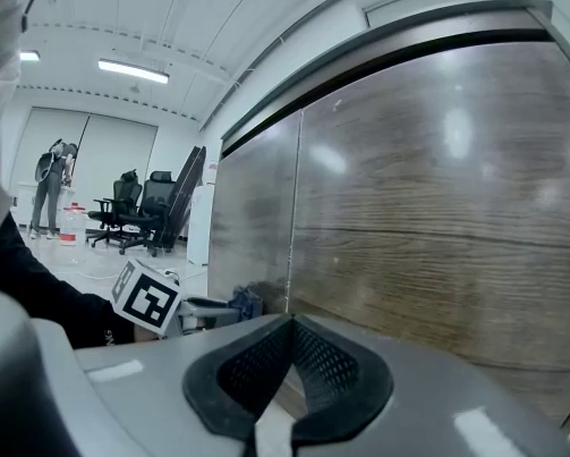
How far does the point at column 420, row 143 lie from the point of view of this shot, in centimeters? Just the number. 12.0
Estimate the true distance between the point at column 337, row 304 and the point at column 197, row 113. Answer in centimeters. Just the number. 430.0
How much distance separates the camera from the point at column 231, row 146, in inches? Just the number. 18.7
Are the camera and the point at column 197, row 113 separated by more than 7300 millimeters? No
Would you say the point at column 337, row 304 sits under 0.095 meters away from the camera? No
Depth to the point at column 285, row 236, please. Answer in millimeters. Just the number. 260
